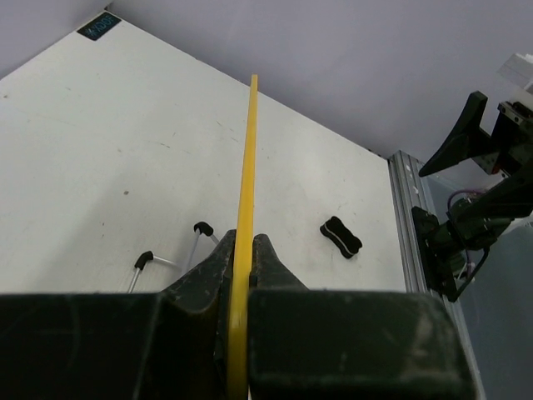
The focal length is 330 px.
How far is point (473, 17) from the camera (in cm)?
61.1
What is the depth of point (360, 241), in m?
0.554
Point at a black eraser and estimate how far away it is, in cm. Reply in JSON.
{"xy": [334, 229], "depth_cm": 54.7}
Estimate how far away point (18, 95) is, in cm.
44.8
